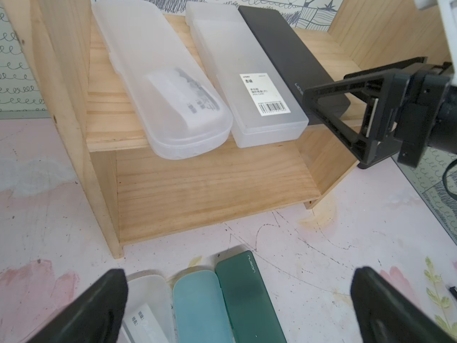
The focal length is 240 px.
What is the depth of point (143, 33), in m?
0.25
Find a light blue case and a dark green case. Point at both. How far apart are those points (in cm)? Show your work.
Light blue case: pixel (204, 332), depth ≈ 35.0 cm
Dark green case: pixel (259, 336), depth ≈ 35.5 cm
Gap in the image plane ≈ 8.1 cm
Depth gap = 35.5 - 35.0 = 0.5 cm
Total distance = √(gap in the image plane² + depth gap²) = √(8.1² + 0.5²) = 8.1 cm
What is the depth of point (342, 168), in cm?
43.5
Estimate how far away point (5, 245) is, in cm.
36.3
